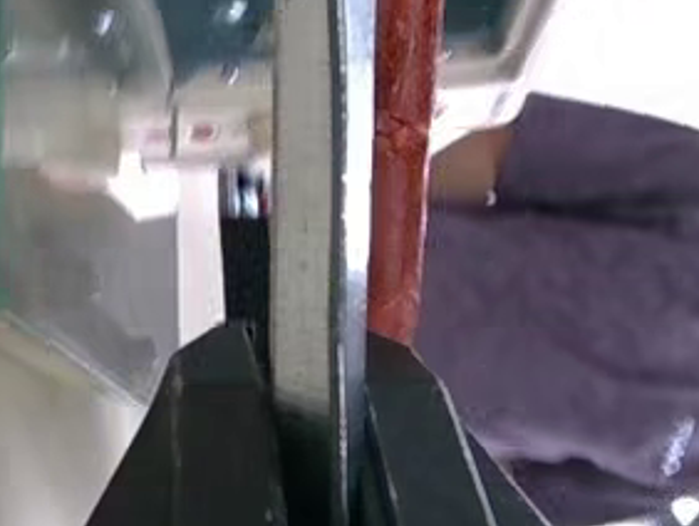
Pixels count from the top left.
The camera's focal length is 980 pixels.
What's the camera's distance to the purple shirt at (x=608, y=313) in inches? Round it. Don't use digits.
Thirty-eight inches.
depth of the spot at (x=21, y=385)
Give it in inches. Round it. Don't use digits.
Ten inches.
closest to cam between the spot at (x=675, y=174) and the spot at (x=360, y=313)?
The spot at (x=360, y=313).
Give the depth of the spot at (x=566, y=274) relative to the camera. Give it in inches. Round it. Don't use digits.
Thirty-eight inches.
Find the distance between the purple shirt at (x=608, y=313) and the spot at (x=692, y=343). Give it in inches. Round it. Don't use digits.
Three inches.
